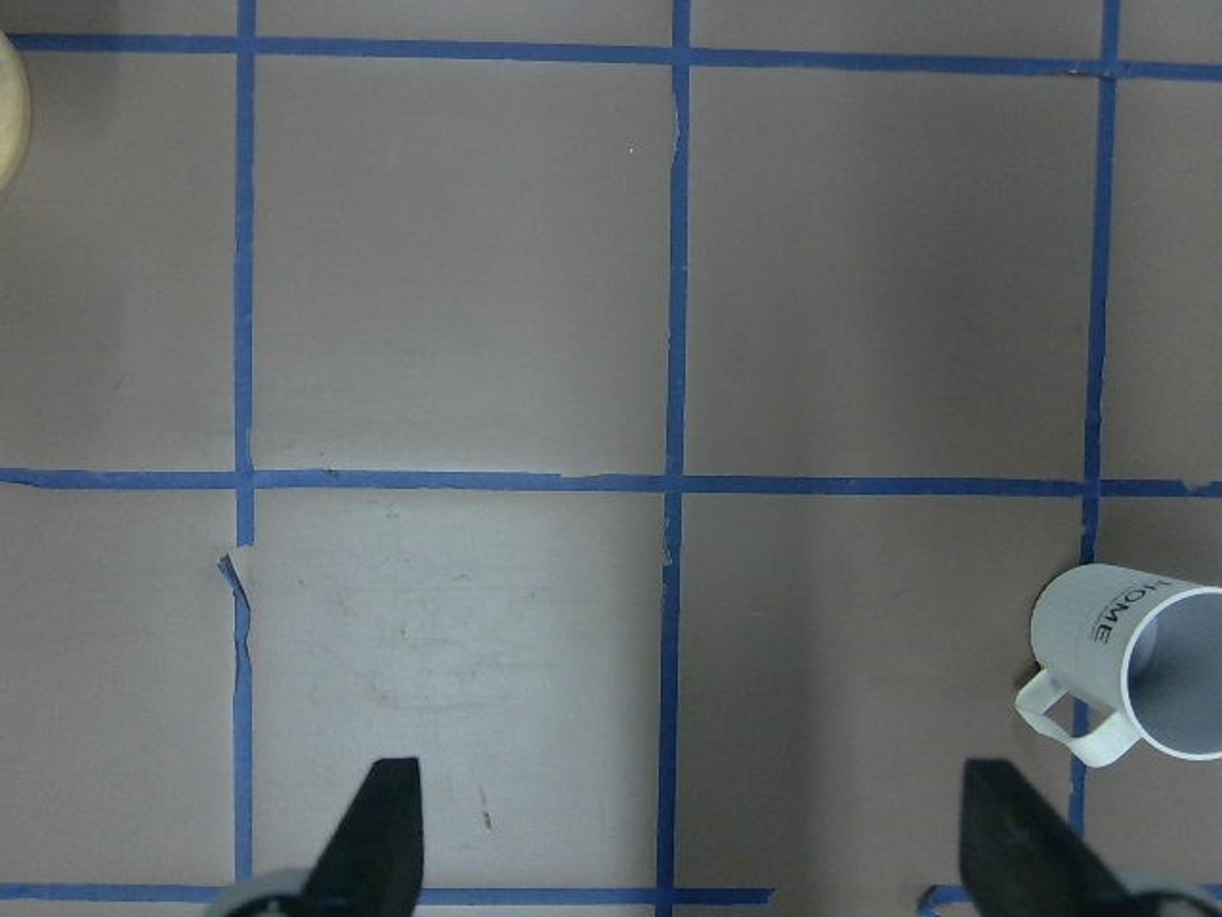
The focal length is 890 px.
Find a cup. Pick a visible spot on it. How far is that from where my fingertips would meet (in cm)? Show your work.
Where the fingertips would meet: at (684, 779), depth ≈ 16.0 cm
Cup: at (1127, 640), depth ≈ 41.7 cm
Forward = object depth - fingertip depth = 41.7 - 16.0 = 25.7 cm
Right of the fingertips ≈ 22.9 cm
Down from the fingertips ≈ 2.7 cm
Distance = √(forward² + right² + down²) = √(25.7² + 22.9² + 2.7²) = 34.5 cm
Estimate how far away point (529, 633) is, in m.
0.50
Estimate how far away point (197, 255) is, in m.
0.49
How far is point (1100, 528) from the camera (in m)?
0.51
